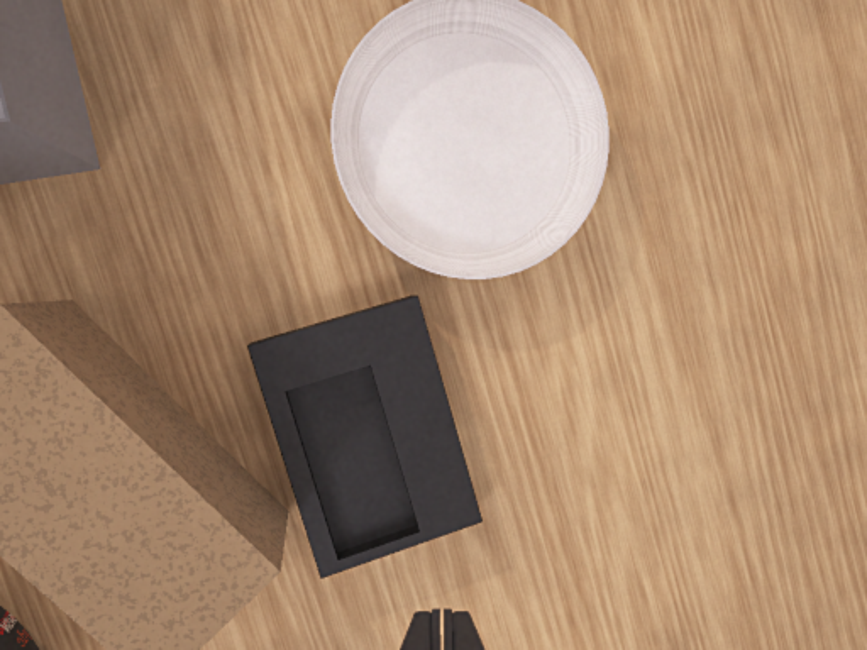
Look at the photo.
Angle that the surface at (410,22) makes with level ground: 53°
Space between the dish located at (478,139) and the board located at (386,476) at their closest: 1.1 centimetres
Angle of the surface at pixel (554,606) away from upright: 90°
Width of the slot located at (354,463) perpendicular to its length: 3.5 centimetres
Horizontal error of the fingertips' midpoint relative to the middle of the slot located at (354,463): 1.0 centimetres
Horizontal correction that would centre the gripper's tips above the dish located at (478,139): 13.4 centimetres
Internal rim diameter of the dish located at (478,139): 11.3 centimetres
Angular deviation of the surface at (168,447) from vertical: 0°
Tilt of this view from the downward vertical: 10°
